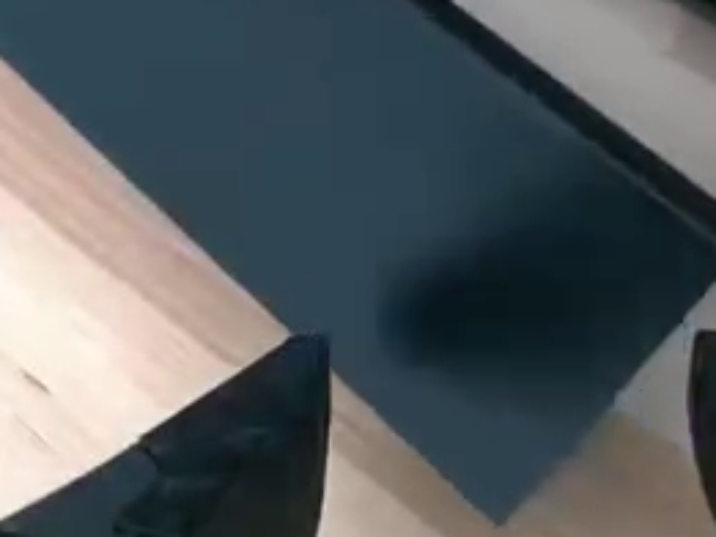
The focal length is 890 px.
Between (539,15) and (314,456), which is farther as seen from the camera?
(539,15)

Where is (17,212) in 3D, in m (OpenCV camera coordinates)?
(-0.056, -0.010, 0.151)

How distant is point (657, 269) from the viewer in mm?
97

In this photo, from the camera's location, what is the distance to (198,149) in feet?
0.410

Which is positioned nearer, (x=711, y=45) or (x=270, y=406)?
(x=270, y=406)

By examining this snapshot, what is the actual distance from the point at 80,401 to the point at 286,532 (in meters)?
0.070

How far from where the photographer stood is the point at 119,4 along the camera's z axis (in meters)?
0.133

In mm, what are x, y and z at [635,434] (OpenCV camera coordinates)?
(36, 22, 115)

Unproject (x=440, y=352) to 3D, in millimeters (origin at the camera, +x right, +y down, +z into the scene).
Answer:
(10, 10, 106)

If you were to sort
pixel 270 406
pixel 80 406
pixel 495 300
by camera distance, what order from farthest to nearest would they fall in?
pixel 80 406 → pixel 495 300 → pixel 270 406

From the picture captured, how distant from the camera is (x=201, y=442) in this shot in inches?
2.97

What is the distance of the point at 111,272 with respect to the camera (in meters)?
0.144

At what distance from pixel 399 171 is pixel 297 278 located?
1.9cm

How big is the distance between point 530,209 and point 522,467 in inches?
1.17

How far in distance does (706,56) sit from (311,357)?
0.064 metres

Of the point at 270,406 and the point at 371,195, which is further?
the point at 371,195

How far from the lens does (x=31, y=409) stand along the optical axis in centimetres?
14.9

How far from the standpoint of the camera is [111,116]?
13.3cm

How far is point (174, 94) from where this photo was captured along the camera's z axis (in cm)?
12.8

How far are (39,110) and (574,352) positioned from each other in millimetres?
99

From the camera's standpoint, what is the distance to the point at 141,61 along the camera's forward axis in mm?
131

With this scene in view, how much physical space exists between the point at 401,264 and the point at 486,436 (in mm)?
23

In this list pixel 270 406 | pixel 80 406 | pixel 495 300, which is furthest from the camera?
pixel 80 406
